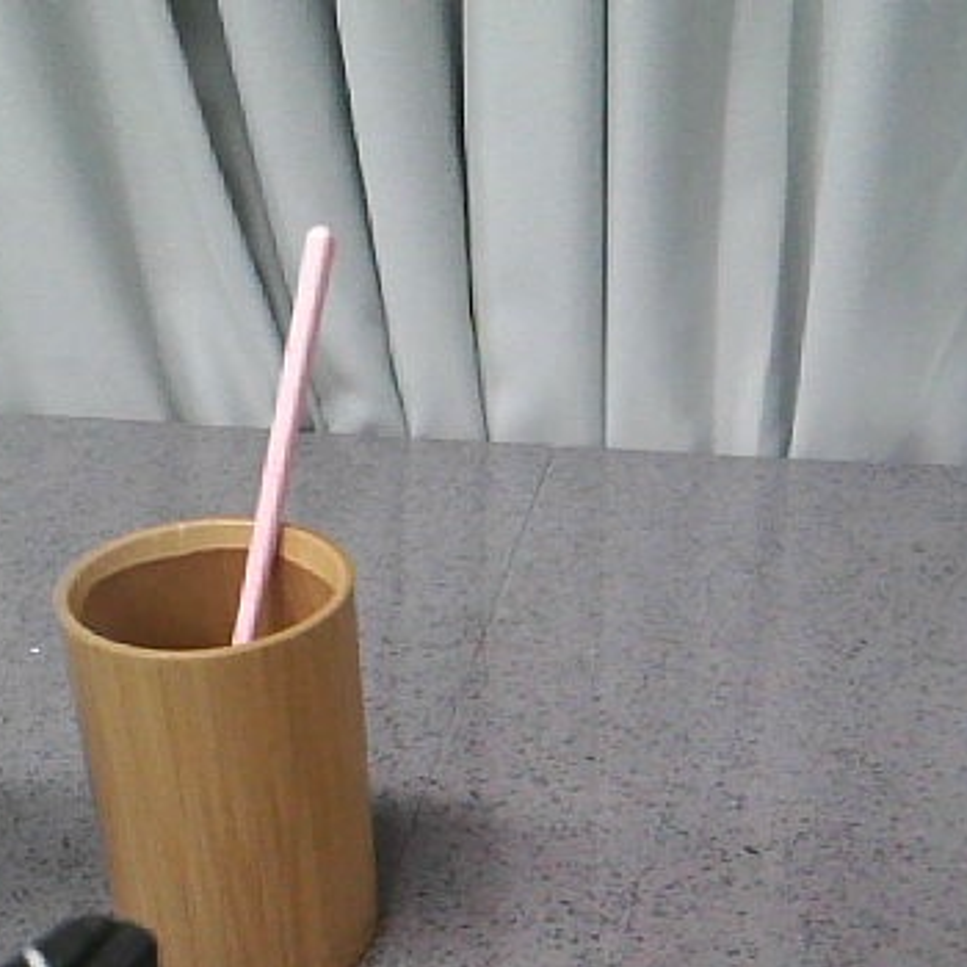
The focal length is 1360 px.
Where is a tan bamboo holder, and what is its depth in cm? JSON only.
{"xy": [225, 747], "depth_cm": 36.6}
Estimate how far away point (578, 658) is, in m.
0.599
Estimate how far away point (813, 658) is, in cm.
59.9
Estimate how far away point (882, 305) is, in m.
0.745
